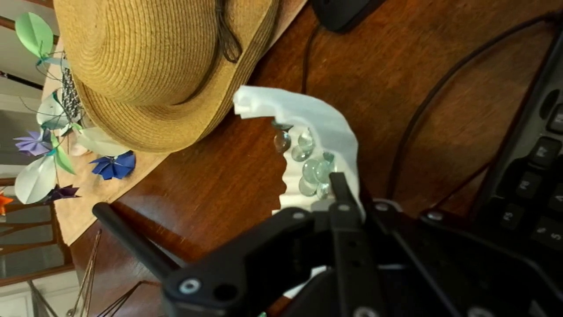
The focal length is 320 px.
| the white fluted coffee filter at (330, 121)/the straw hat at (150, 57) farther from lens | The straw hat |
| true distance the straw hat at (150, 57) to the white fluted coffee filter at (330, 121) | 19.6 centimetres |
| nearest to cam (point (241, 268)|point (44, 37)) | Point (241, 268) |
| point (55, 302) depth value | 129.5 centimetres |
| range to point (344, 59) | 27.6 centimetres |
| proximity winner point (316, 30) vs point (396, 70) | Point (396, 70) |
| estimated depth of point (109, 268) | 53.4 centimetres |
